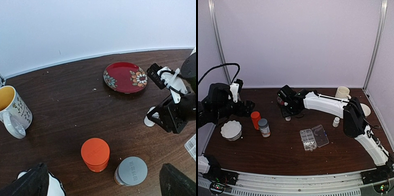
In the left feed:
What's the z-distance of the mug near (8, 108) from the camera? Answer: ~0.272 m
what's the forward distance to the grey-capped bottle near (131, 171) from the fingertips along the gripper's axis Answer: ~0.080 m
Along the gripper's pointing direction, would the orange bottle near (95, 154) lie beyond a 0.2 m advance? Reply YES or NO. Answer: NO
